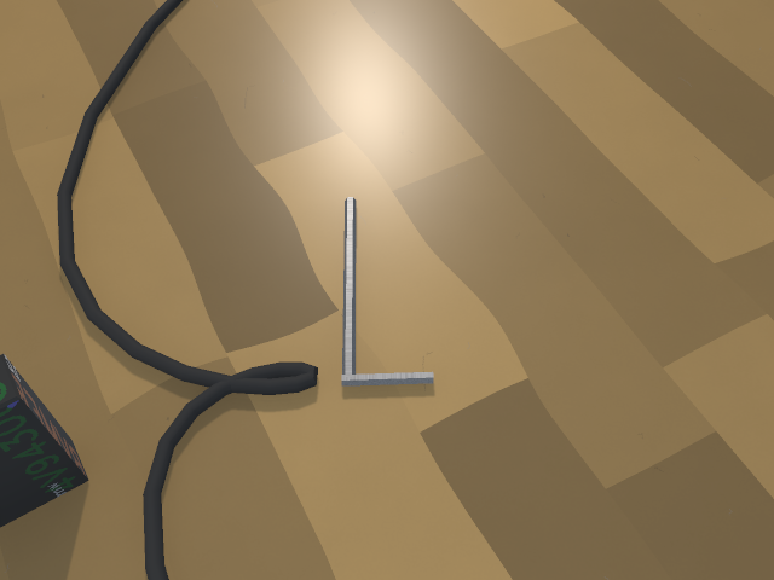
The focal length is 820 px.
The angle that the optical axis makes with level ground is 54 degrees.
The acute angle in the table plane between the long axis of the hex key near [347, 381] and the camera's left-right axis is 89 degrees.
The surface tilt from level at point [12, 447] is 90 degrees.
